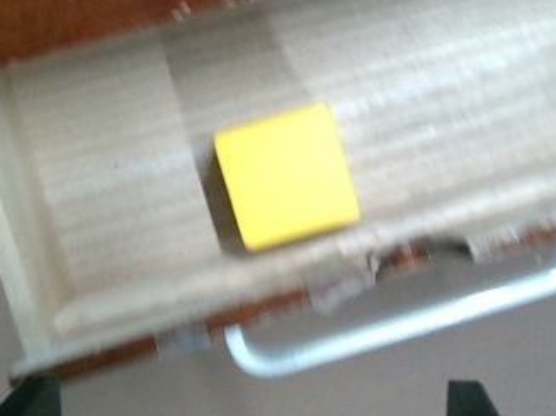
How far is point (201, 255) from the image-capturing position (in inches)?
12.59

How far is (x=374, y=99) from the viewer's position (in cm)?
31.2

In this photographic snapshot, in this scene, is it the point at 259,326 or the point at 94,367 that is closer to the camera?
the point at 94,367

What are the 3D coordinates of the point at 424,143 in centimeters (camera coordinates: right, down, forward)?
(7.1, -3.2, 31.5)

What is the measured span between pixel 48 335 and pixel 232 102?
129mm

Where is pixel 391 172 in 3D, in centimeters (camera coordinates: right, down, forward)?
(5.5, -1.8, 31.7)

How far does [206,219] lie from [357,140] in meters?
0.082

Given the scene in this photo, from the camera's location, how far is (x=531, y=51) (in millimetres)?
310

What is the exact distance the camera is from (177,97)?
310 millimetres

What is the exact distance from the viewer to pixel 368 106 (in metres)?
0.312

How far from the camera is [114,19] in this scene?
8.69 inches

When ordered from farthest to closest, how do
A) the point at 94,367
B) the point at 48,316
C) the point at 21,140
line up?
1. the point at 21,140
2. the point at 48,316
3. the point at 94,367

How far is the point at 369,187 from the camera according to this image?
318mm

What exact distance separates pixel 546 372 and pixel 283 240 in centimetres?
28.4

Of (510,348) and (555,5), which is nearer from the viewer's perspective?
(555,5)

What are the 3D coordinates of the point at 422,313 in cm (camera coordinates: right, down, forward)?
(6.4, 4.6, 29.2)

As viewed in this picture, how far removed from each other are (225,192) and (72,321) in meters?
0.088

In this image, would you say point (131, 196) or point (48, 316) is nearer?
point (48, 316)

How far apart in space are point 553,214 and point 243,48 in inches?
6.14

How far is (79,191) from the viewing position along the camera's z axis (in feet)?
1.033

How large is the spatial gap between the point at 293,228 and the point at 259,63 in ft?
0.286

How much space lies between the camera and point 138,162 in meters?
0.314

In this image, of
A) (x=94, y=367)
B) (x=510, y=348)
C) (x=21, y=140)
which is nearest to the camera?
(x=94, y=367)
